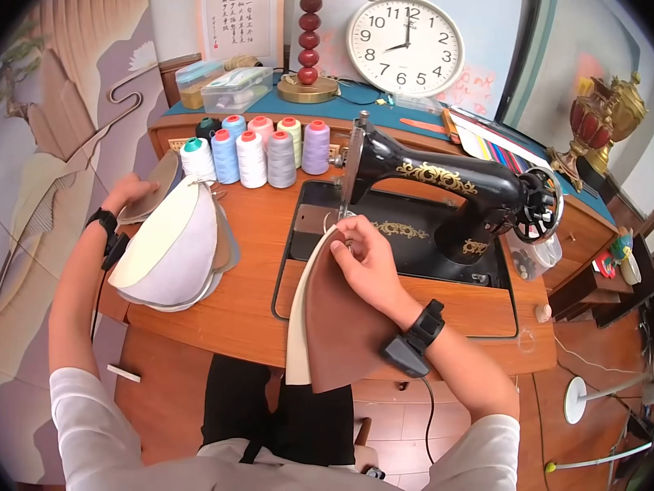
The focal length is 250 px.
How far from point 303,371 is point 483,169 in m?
0.363

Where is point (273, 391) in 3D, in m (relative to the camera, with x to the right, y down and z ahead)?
(-0.118, 0.318, 0.473)

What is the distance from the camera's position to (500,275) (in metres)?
0.430

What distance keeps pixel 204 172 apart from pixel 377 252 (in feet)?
1.177

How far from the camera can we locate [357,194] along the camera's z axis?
1.167ft

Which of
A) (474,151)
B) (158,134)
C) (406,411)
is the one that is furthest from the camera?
(406,411)

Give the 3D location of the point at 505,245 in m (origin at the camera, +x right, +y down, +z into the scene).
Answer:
(0.384, -0.004, 0.440)

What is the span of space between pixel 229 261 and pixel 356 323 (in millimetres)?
207

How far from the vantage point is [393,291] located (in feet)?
0.985

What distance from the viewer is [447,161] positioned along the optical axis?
29.5 centimetres

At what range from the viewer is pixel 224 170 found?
44.1 cm

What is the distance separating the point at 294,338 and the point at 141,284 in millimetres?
226

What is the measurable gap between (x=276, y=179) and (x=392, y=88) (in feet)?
1.442

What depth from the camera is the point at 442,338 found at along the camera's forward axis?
0.274 metres

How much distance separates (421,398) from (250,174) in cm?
118.2

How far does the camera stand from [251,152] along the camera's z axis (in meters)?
0.405

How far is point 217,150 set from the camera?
40.7cm

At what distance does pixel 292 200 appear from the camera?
1.500 feet

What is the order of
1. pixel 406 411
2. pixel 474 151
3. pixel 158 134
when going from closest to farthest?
pixel 474 151 → pixel 158 134 → pixel 406 411

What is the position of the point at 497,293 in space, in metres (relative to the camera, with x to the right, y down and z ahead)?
(0.315, 0.084, 0.379)

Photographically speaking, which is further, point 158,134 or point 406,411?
point 406,411
